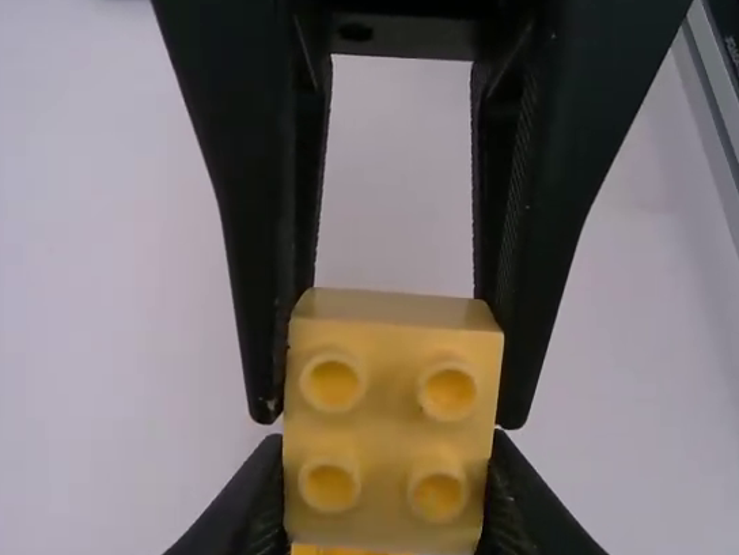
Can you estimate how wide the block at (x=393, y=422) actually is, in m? 0.030 m.
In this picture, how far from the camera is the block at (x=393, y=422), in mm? 76 mm.
